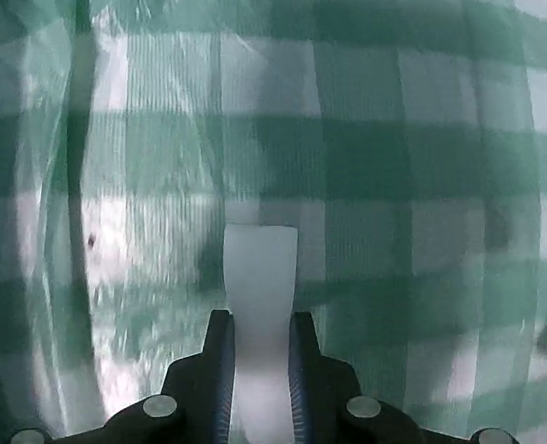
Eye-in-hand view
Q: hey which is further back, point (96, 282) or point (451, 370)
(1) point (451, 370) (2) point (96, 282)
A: 1
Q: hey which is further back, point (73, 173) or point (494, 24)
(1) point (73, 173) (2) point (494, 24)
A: 2
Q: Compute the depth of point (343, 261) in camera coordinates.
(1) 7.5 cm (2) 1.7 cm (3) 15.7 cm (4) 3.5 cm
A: 3
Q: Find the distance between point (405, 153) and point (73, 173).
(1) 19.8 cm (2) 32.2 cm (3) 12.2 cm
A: 3
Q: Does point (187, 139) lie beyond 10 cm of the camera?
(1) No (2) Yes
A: 2
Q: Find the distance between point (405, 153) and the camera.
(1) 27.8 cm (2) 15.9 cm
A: 2
